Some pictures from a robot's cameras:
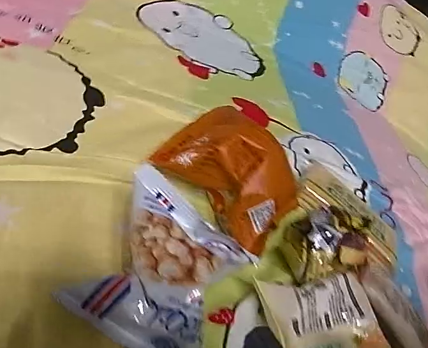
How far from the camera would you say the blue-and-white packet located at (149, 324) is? 5.7 inches
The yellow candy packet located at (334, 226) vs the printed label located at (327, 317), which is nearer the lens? the printed label
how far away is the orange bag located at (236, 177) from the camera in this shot 8.5 inches
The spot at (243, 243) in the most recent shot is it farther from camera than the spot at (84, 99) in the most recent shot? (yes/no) no
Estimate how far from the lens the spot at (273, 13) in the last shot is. 21.0 inches
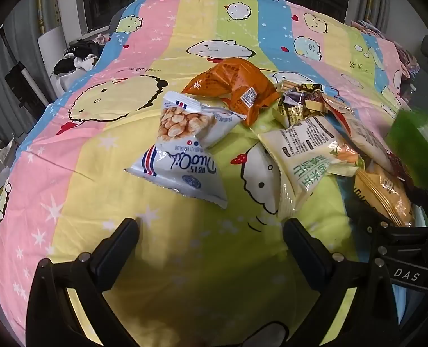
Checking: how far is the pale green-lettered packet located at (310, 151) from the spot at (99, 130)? 7.8 inches
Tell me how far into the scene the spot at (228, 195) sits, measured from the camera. 4.6 inches
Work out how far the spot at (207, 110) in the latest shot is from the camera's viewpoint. 4.3 inches
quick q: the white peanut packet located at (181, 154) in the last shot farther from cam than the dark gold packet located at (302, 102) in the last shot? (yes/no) no
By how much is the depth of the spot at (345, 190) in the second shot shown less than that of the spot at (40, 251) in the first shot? 1.6 inches
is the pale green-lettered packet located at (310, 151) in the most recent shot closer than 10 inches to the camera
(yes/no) yes
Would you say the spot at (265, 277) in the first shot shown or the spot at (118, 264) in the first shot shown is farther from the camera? the spot at (265, 277) in the first shot shown
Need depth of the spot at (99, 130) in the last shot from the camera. 5.9 inches
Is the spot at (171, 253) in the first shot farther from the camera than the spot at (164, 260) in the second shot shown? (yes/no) yes
